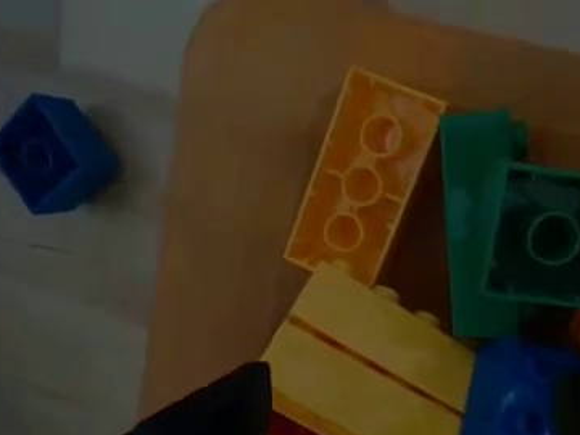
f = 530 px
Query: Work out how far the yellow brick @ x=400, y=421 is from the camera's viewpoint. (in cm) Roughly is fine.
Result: 15
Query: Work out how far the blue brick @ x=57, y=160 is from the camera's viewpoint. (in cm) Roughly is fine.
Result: 19
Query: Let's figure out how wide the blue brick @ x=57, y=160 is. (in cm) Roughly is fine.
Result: 4
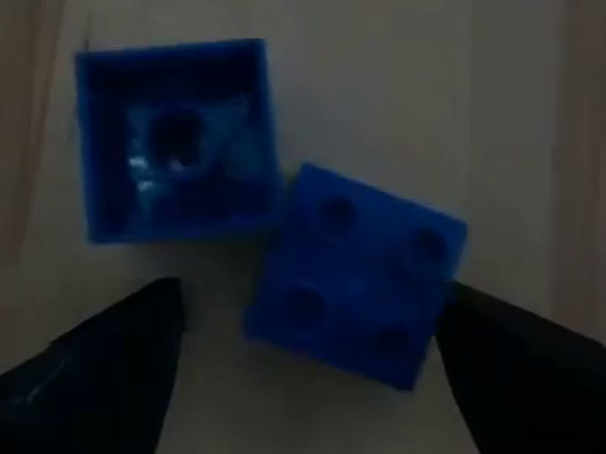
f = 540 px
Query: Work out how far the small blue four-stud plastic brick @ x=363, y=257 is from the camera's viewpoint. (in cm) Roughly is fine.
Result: 9
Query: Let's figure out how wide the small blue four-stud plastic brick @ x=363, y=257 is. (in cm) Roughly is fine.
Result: 3
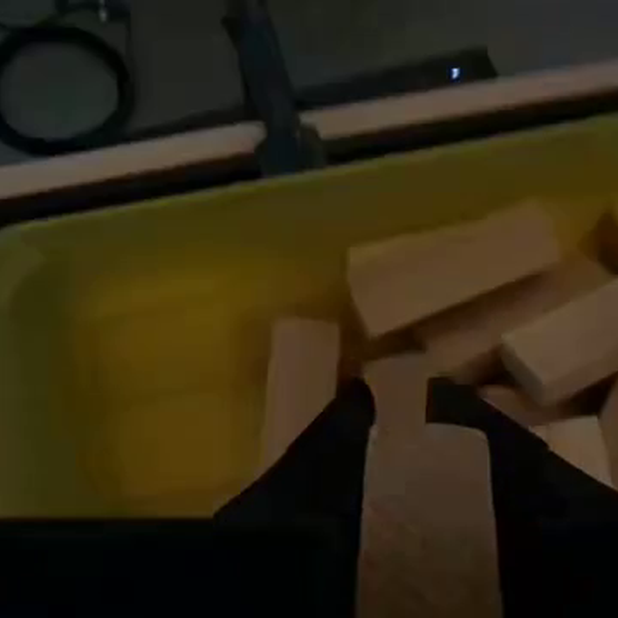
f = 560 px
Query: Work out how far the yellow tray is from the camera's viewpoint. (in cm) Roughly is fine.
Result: 20
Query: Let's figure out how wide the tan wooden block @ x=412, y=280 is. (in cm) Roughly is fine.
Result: 3
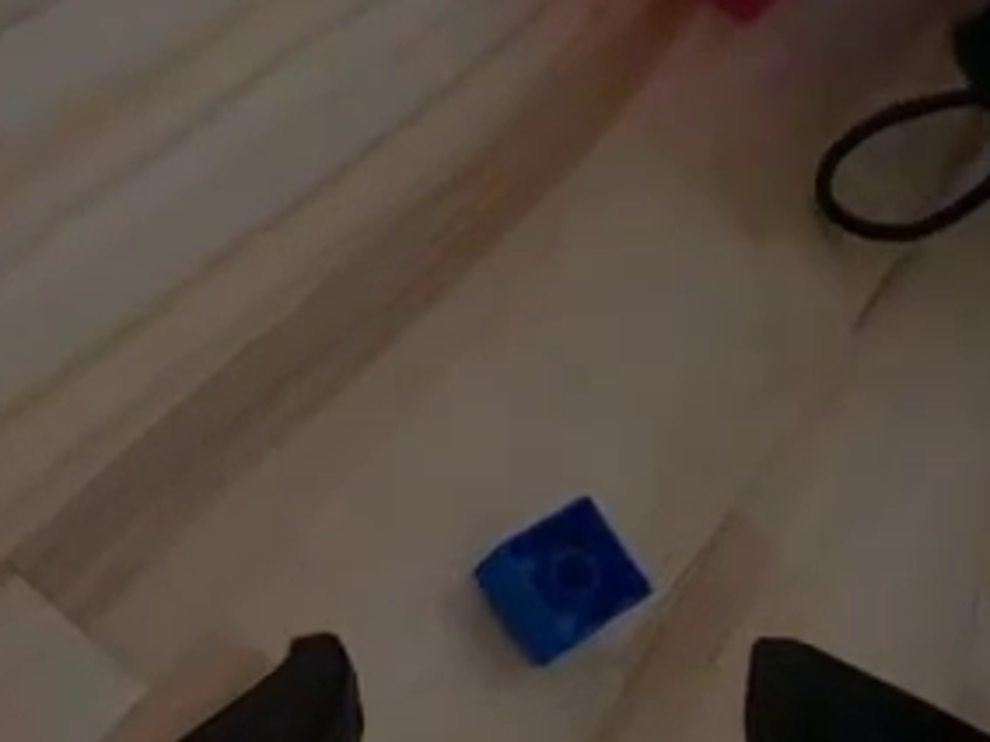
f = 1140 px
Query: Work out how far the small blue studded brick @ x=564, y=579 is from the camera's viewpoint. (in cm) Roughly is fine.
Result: 30
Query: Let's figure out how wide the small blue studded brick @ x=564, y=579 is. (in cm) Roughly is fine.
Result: 4
